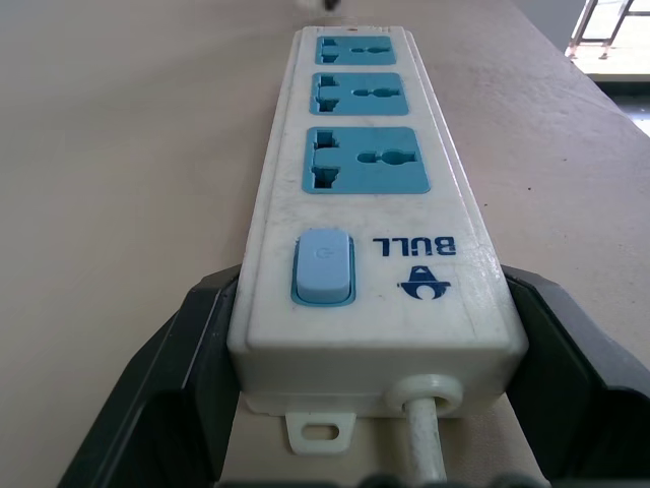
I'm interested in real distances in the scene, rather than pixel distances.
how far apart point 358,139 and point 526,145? 10.9 centimeters
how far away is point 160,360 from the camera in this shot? 6.4 centimeters
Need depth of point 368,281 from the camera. 8.4 centimeters
